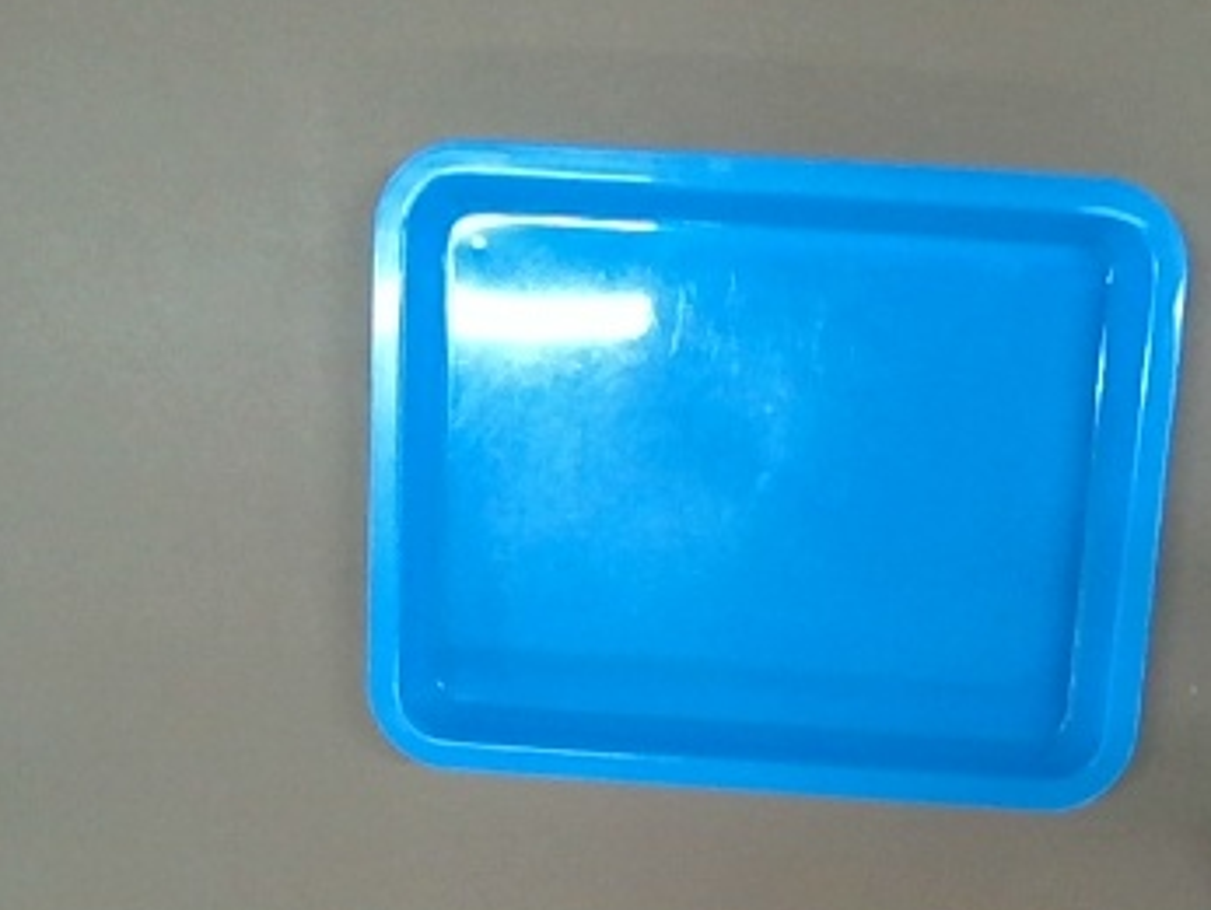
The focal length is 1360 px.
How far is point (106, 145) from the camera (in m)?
0.580
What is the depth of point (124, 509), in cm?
60.7
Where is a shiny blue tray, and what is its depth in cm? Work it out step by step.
Location: (768, 467)
Opposite edges: (371, 447), (1160, 500)
Size in the image = √((1160 - 371)² + (500 - 447)²) = 791 px
Real size ≈ 33.6 cm
Distance from the camera = focal length × real size / size in the image = 1360 × 33.6 / 791 = 57.8 cm
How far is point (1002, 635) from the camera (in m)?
0.610
